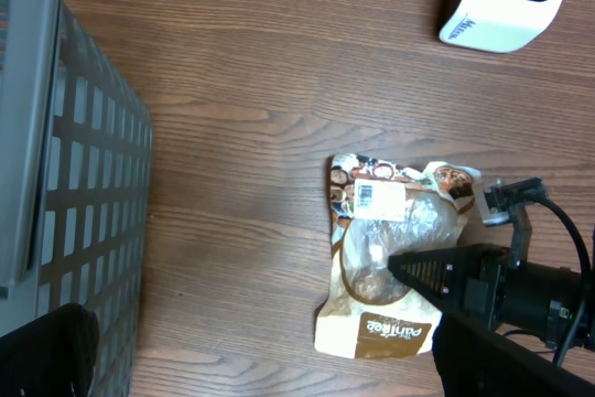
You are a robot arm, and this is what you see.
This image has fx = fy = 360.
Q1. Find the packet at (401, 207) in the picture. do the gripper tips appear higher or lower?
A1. lower

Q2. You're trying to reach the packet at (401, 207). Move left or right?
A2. right

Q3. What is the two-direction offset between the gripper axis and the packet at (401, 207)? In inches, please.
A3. right: 5.9 in and down: 4.1 in

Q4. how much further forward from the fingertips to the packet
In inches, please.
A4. 10.7 in

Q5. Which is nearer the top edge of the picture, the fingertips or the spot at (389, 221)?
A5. the spot at (389, 221)

